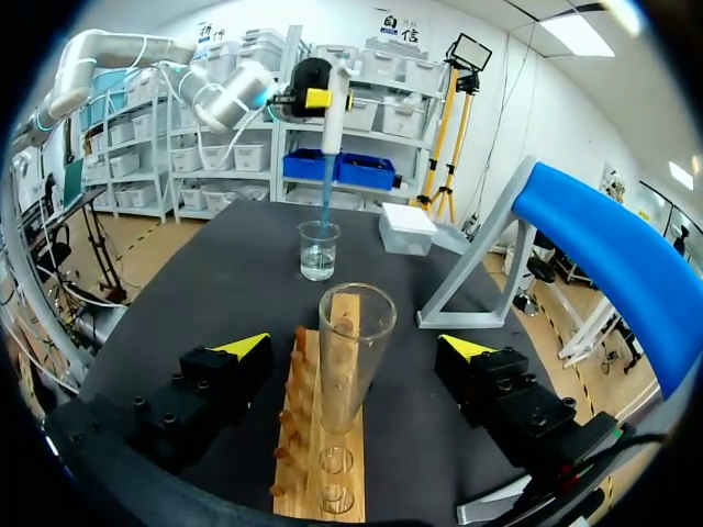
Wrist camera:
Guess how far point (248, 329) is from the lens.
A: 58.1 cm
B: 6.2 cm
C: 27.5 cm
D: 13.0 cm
C
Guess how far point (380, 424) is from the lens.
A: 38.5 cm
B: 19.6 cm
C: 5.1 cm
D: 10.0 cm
B
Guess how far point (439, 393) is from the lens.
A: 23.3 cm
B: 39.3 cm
A
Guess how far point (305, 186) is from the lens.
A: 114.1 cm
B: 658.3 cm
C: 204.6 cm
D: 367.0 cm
C
